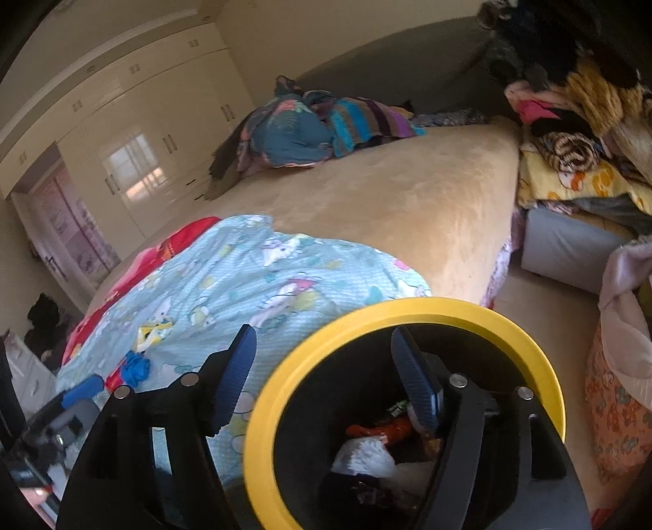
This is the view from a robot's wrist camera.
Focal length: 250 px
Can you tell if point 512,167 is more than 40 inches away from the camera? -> No
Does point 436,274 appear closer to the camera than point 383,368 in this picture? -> No
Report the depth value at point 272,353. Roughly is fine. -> 11 inches
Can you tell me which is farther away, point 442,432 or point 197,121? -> Point 197,121
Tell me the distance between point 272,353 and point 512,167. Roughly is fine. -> 31 inches
